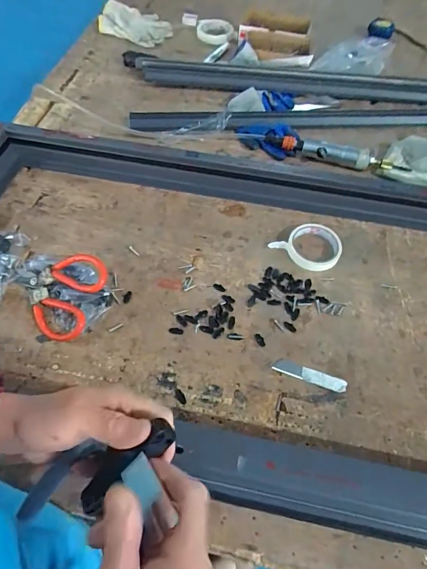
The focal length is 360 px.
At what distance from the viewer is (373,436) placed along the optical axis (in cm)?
48.0

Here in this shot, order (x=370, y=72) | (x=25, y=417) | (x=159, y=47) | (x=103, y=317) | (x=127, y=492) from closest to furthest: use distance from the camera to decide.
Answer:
1. (x=127, y=492)
2. (x=25, y=417)
3. (x=103, y=317)
4. (x=370, y=72)
5. (x=159, y=47)

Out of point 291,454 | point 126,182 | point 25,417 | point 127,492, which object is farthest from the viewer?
point 126,182

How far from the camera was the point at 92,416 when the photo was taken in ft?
0.89

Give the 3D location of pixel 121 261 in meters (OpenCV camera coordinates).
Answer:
(-0.160, -0.040, 0.623)

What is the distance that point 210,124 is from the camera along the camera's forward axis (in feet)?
2.58

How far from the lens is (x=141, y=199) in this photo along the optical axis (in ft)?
2.30

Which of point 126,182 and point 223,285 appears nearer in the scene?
point 223,285

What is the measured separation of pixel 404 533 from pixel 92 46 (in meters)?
1.24

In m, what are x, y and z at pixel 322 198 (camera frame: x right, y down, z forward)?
(0.212, -0.167, 0.698)

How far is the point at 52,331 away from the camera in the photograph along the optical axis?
0.54 meters

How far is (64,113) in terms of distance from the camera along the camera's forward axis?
0.82 meters

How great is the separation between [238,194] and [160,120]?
259mm

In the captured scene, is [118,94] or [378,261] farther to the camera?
[118,94]

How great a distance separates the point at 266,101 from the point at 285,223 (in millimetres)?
372

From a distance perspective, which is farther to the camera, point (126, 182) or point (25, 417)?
point (126, 182)

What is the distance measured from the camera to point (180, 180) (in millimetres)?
710

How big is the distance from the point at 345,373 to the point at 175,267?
1.039 feet

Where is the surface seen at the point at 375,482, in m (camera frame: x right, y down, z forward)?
(0.177, 0.217, 0.393)

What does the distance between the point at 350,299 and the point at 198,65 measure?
2.212 feet

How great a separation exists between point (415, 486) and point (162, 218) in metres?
0.53

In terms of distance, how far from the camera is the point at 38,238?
64.2cm

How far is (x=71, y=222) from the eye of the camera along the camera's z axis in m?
0.67
